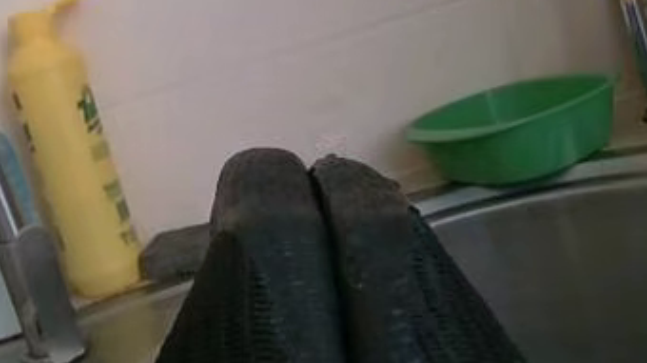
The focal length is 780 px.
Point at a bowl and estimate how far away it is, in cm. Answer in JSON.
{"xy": [518, 132], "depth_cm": 47.5}
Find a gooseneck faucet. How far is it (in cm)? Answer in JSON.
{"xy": [23, 251], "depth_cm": 40.7}
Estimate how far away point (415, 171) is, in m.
0.566
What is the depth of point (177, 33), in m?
0.542
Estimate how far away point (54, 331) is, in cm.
40.8
